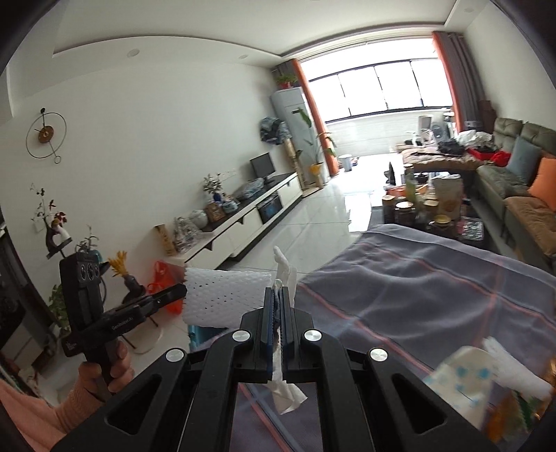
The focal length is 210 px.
**Question:** What's the depth of the spot at (387, 199) in this frame? Use a full sentence.
**Answer:** From the look of it, the spot at (387, 199) is 94 cm from the camera.

**Question:** Which object lies further away from the lens, the spot at (373, 176) or the spot at (331, 217)? Use a full sentence.
**Answer:** Given the spot at (373, 176) and the spot at (331, 217), the farther one from the lens is the spot at (373, 176).

**Question:** distance camera the spot at (128, 261)
Use a full sentence.
**Answer:** The depth of the spot at (128, 261) is 146 cm.

**Question:** How far does the spot at (314, 158) lie from the point of view of this shot? Use a full sentence.
**Answer:** From the viewpoint of this photo, the spot at (314, 158) is 313 cm away.

**Question:** In terms of distance to the camera, which is greater: the spot at (401, 140) or the spot at (330, 218)? Use a full sentence.
**Answer:** When the spot at (401, 140) and the spot at (330, 218) are compared by camera distance, the farther is the spot at (401, 140).

